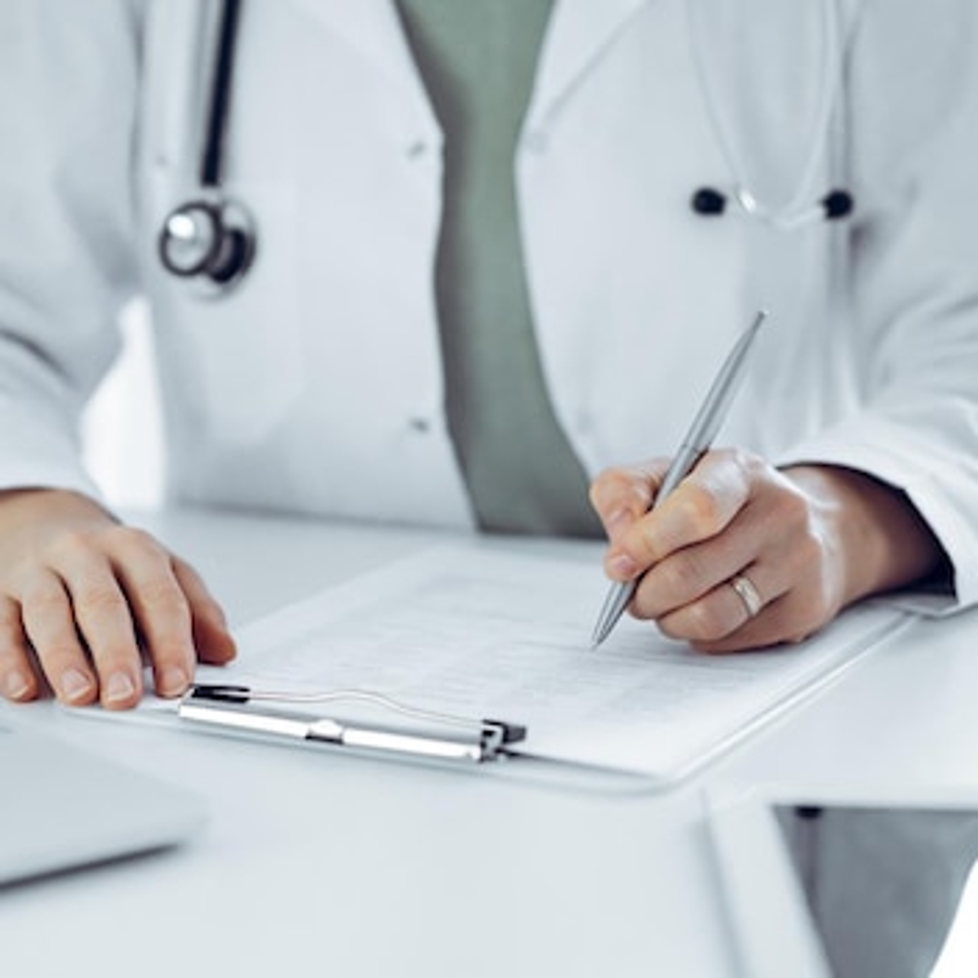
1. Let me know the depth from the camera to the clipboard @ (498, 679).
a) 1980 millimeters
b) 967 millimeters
b
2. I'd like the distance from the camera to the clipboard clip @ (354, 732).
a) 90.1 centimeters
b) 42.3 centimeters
a
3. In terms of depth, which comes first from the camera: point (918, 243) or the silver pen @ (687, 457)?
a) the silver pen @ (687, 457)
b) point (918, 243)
a
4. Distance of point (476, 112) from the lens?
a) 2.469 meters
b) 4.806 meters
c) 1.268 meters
c
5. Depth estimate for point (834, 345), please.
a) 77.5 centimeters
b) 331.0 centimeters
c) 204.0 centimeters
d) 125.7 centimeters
d
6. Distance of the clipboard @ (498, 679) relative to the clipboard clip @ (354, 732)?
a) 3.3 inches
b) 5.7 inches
a
